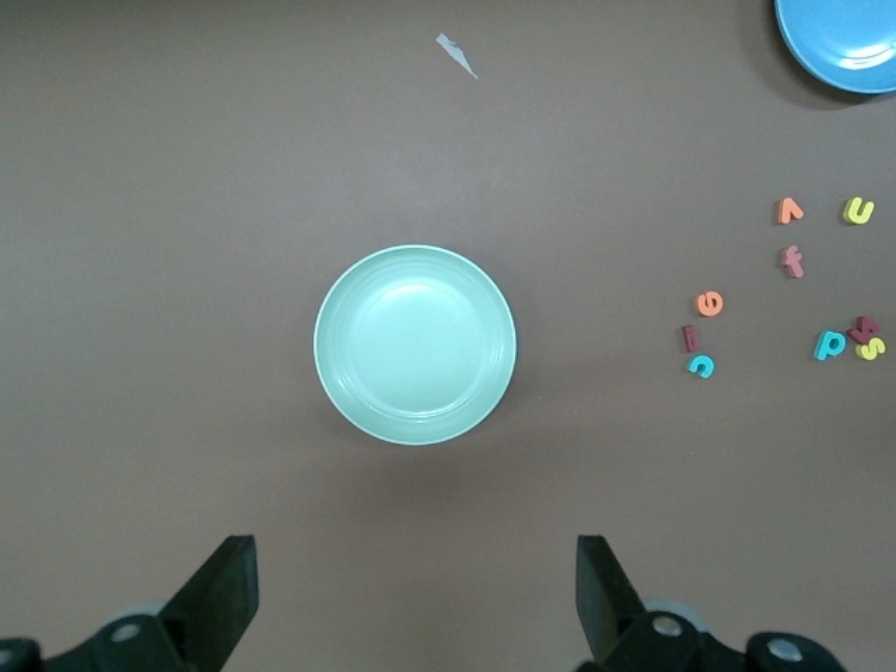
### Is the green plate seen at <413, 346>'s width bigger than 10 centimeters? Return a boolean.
true

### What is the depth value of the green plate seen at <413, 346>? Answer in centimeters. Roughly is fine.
55

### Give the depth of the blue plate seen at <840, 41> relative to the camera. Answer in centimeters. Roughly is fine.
53

